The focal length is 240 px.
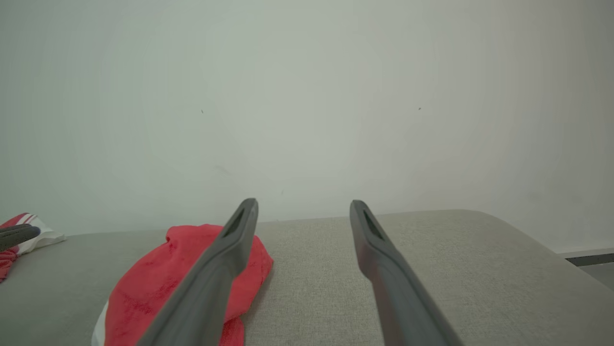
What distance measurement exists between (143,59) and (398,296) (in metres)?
0.741

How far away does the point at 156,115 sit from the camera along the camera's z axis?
620 mm

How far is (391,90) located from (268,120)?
30.9 cm

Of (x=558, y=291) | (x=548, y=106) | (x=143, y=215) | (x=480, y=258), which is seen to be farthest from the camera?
(x=143, y=215)

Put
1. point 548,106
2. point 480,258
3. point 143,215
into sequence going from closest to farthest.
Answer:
point 480,258, point 548,106, point 143,215

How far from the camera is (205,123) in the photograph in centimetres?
61.7

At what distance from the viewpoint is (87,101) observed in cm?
61.8

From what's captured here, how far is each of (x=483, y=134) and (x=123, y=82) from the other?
928 mm

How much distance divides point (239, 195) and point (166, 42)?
423 mm

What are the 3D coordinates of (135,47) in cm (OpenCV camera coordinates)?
(-41.9, -31.1, 57.0)

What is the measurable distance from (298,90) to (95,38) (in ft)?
1.735

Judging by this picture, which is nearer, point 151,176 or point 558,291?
point 558,291

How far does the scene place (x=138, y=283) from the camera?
0.664ft

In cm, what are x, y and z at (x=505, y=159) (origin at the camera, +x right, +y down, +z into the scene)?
(51.7, -3.4, 59.5)

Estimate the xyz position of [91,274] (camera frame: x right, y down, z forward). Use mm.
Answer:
(-324, 154, 347)

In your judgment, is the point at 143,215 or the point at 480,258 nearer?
the point at 480,258

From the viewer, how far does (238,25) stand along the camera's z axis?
0.543 meters

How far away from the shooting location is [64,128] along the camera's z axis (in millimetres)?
646

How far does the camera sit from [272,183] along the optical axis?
2.148 ft

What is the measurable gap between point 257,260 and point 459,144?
570mm

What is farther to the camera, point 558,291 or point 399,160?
point 399,160

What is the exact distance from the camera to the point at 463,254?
32.6 cm

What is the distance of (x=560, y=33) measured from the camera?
500 mm
